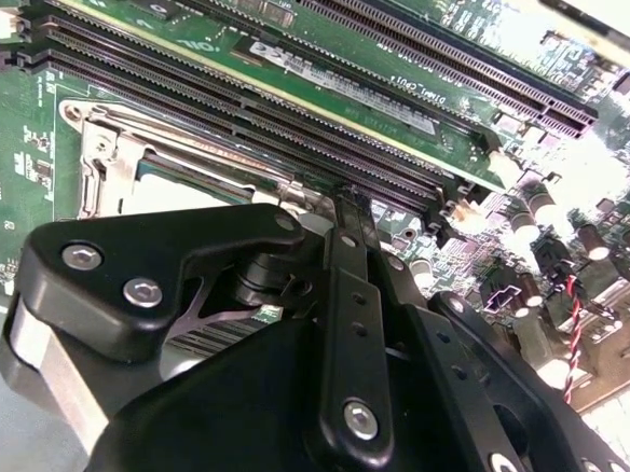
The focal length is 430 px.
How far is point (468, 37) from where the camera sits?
0.384 ft

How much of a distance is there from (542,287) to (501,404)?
0.086 meters

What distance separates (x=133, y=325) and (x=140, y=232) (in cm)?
2.5

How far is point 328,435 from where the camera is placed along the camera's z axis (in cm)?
6.1

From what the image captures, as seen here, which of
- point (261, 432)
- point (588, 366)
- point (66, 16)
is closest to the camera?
point (261, 432)

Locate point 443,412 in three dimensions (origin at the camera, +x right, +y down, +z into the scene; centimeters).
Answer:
(2.3, 3.1, 7.5)

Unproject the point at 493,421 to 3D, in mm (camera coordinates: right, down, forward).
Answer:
(32, 33, 76)

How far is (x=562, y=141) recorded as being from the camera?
0.134 m

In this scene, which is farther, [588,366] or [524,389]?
[588,366]

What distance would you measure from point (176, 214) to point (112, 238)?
0.018m

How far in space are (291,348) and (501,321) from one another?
0.136 m

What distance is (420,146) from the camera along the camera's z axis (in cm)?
10.5

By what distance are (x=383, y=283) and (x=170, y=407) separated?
2.74 inches

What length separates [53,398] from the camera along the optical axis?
0.078m

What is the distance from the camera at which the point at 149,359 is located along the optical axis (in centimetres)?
7.4

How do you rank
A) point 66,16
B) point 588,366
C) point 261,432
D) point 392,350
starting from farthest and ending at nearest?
point 588,366 → point 66,16 → point 392,350 → point 261,432

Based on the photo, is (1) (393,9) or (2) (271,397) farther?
(1) (393,9)

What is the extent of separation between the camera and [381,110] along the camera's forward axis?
111 millimetres

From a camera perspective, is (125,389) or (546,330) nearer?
(125,389)

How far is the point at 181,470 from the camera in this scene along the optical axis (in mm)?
53

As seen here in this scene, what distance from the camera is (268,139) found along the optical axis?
13.9 centimetres

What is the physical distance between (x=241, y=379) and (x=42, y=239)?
42 mm

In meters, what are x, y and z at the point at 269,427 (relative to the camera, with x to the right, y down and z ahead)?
(-0.007, 0.029, 0.065)
